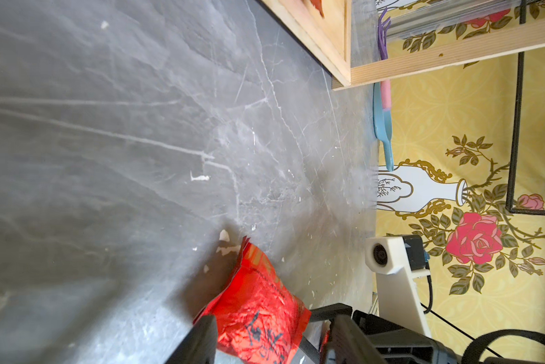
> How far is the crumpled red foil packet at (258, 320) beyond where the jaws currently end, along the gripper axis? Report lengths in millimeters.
30 millimeters
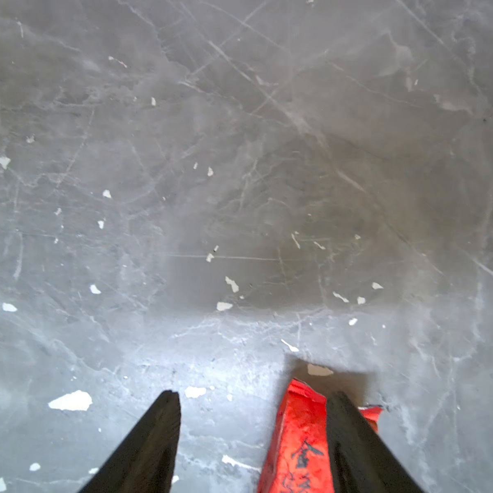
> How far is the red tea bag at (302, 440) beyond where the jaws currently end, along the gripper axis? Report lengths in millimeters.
32 millimeters
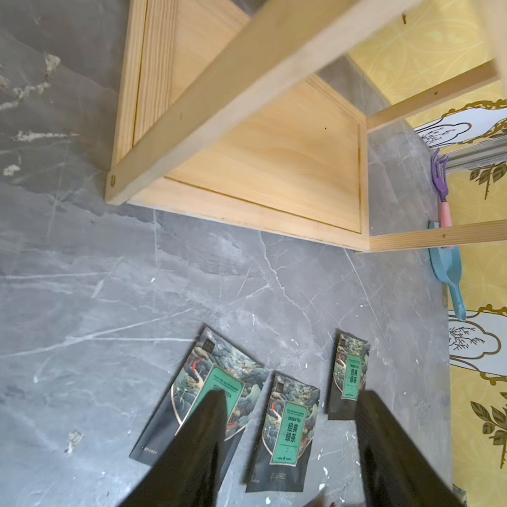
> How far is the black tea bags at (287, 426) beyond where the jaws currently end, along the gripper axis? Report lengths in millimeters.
114 millimeters
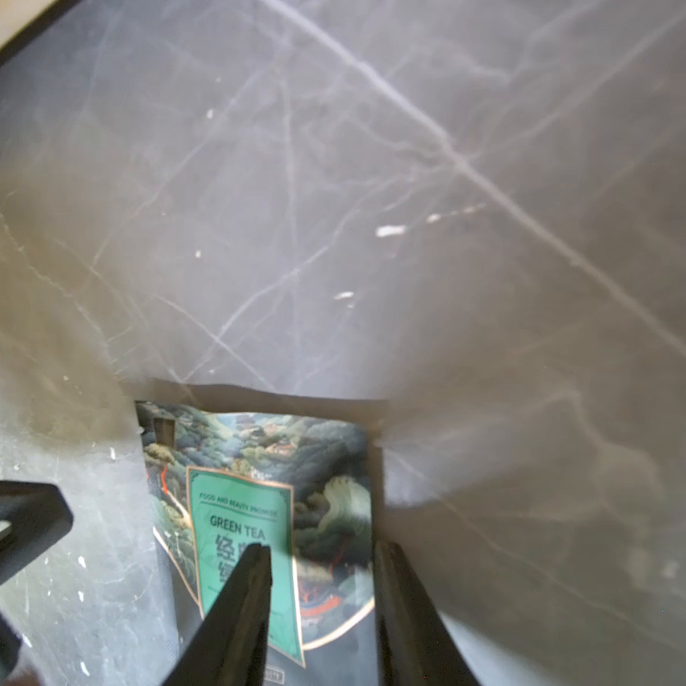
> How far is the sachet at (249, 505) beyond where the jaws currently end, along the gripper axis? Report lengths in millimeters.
22 millimeters
